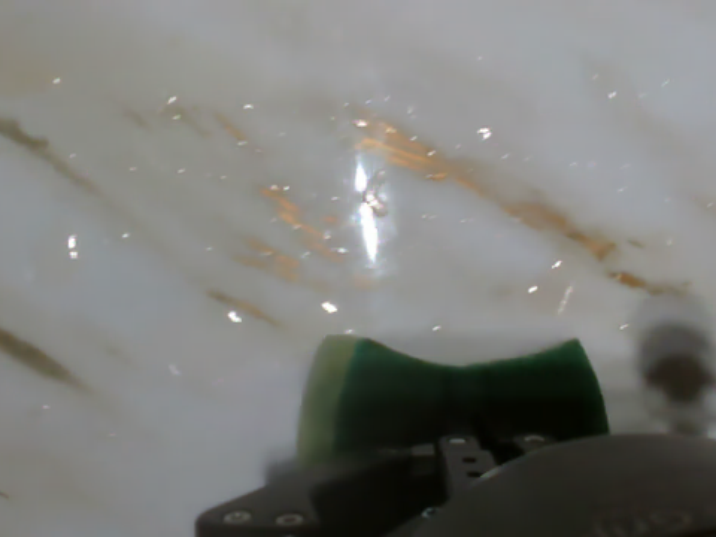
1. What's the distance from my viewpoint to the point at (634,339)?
0.236 m.
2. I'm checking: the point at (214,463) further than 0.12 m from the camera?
Yes.
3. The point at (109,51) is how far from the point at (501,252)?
0.155 m.
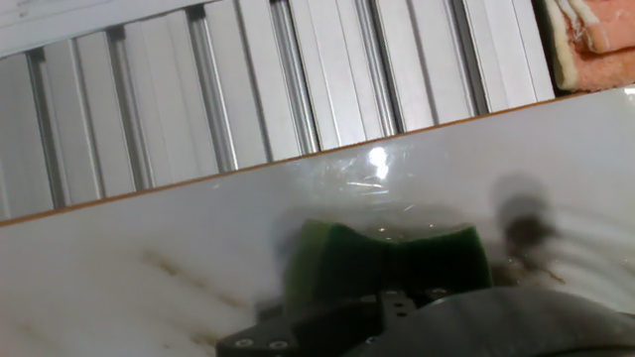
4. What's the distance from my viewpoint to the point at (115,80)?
0.245 m.
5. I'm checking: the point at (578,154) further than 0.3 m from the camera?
No.
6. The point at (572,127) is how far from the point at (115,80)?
0.244 m.
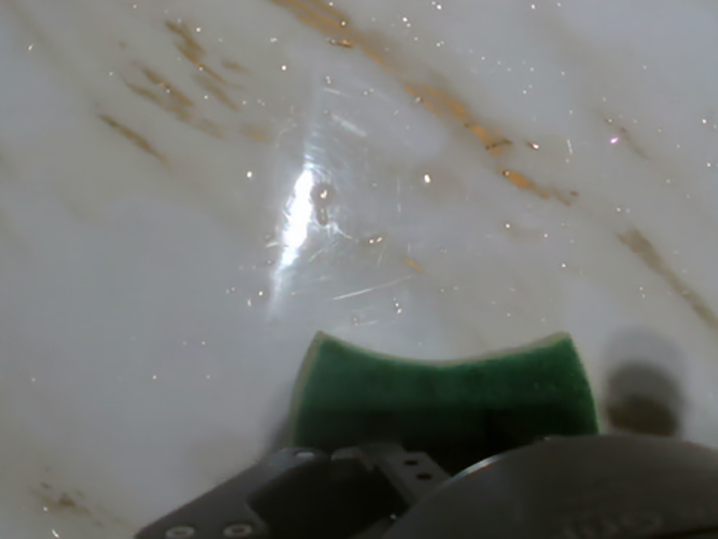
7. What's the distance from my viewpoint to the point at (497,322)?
0.235 m.
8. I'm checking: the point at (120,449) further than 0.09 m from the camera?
Yes.
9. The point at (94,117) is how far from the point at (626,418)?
0.209 m.
